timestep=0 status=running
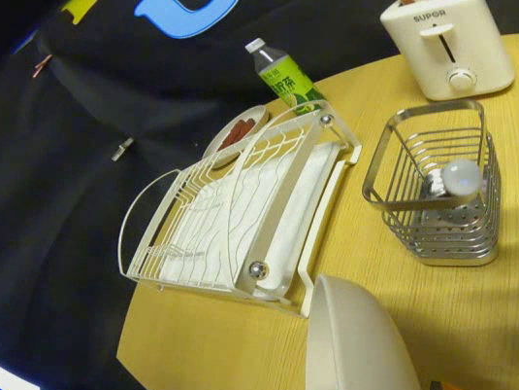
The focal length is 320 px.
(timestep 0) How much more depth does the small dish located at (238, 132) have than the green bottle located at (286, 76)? 252 mm
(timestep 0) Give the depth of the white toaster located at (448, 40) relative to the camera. 265 mm
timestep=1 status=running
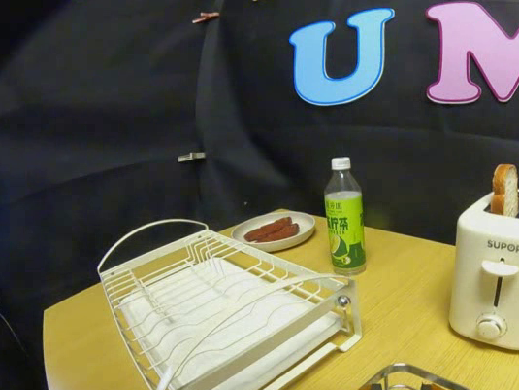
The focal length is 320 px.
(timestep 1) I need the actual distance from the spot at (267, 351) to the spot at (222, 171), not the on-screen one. 948 mm
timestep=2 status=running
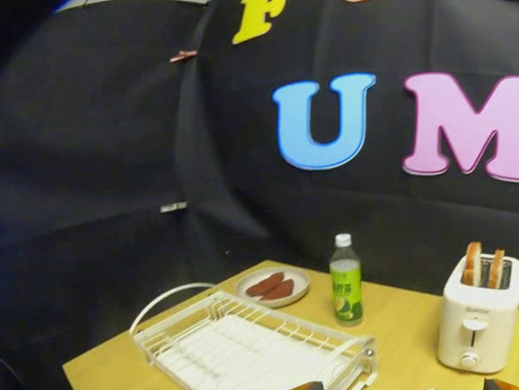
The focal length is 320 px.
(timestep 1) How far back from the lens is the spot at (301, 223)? 760 mm
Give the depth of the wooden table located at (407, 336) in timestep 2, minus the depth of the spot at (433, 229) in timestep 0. 297 mm
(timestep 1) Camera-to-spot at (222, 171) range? 1155 mm
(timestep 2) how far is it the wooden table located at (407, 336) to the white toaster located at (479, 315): 207 mm
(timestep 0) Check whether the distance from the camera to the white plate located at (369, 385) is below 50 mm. No
